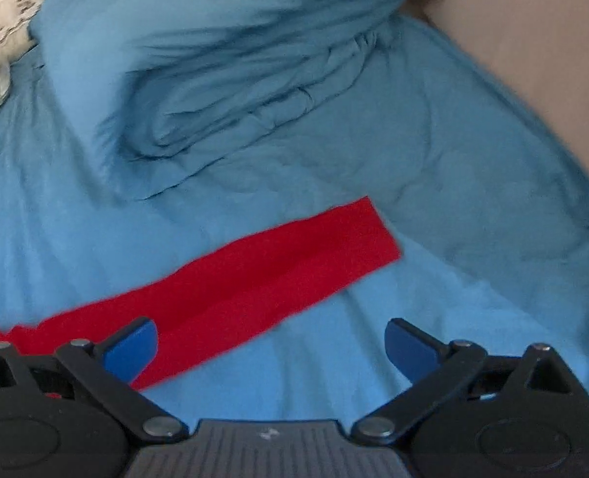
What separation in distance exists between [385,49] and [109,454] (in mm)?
604

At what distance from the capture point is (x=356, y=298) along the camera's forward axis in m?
0.323

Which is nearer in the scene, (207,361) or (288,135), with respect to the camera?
(207,361)

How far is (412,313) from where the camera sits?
0.301 m

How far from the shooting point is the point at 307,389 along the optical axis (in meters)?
0.290

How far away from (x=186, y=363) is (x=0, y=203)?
60.9cm

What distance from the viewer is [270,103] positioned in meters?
0.453

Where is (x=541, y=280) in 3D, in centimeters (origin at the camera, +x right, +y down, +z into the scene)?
(23.7, 3.7, 29.0)

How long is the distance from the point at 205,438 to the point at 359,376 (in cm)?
25.1

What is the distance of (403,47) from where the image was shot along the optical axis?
0.507 metres

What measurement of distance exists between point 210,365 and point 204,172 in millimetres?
241

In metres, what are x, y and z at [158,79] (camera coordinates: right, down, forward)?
(-0.151, -0.182, 0.364)

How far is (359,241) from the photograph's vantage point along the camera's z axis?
0.351m

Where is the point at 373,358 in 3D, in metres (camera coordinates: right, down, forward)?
(0.067, 0.100, 0.292)

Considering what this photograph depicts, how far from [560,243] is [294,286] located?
0.282m

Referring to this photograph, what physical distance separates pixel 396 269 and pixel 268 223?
0.471 ft

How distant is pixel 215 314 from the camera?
0.337 metres

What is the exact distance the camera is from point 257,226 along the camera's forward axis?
0.393m

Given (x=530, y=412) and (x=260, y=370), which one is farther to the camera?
(x=260, y=370)

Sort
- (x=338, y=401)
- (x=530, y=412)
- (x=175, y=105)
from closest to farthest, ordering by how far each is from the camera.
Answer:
(x=530, y=412)
(x=338, y=401)
(x=175, y=105)

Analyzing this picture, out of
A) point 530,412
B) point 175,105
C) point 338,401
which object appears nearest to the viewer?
point 530,412

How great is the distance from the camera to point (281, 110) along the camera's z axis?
1.491 ft

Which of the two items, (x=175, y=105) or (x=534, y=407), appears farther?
(x=175, y=105)
